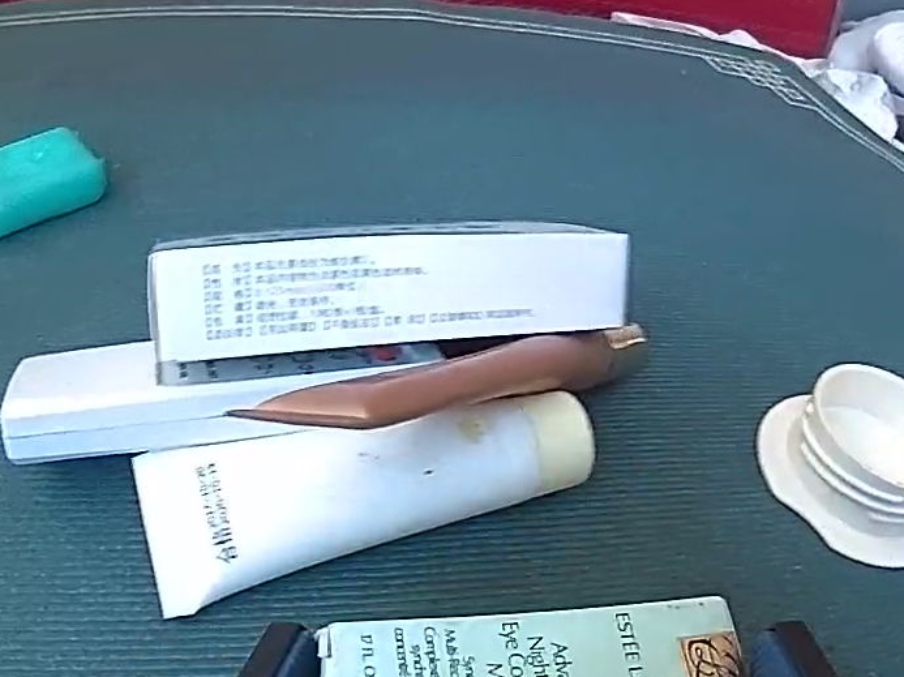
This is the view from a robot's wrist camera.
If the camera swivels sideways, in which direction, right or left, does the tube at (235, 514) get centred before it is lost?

left

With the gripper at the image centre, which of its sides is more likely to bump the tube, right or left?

left

